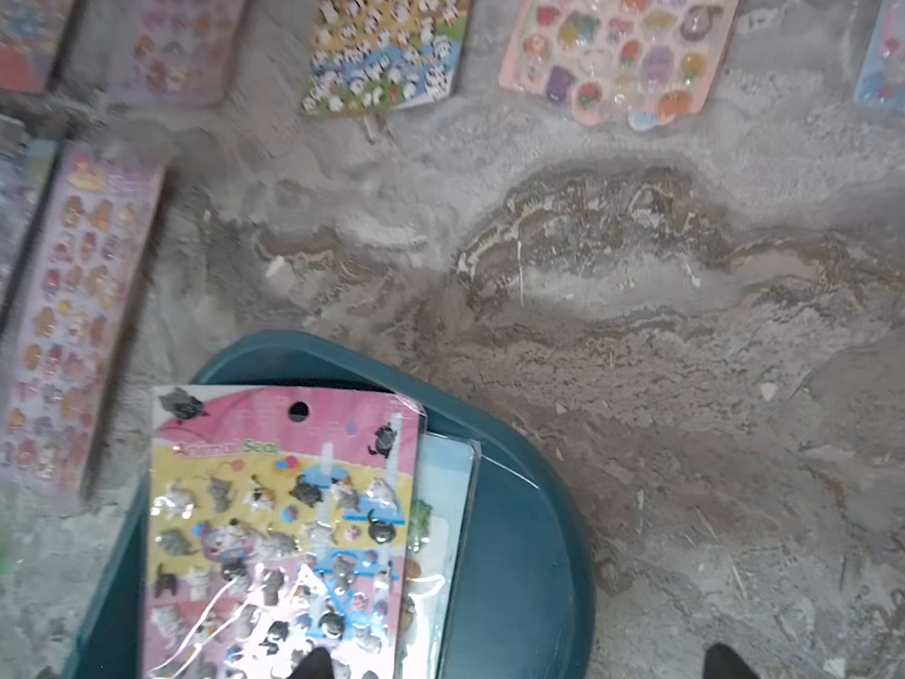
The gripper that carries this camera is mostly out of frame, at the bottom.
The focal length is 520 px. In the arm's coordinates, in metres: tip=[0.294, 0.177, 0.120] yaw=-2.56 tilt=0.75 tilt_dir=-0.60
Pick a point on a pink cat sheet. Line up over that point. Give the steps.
Pink cat sheet: pixel (262, 568)
Going straight down, the gripper lands at: (622, 589)
Gap right in the picture ~ -0.136 m
Gap up in the picture ~ 0.006 m
Picture right, in the arm's axes = (cos(yaw), sin(yaw)) = (cos(-2.56), sin(-2.56)) = (-0.836, -0.549)
Picture up, in the arm's axes = (-sin(yaw), cos(yaw)) = (0.549, -0.836)
Move = gap right * picture right + gap up * picture up = -0.136 * (-0.836, -0.549) + 0.006 * (0.549, -0.836) = (0.117, 0.070) m
Goal = tip + move = (0.294, 0.177) + (0.117, 0.070) = (0.411, 0.247) m
Length of the move = sqrt(0.117**2 + 0.070**2) = 0.136 m
Lined up before the move (within 0.02 m)? 0.136 >= 0.02, so no
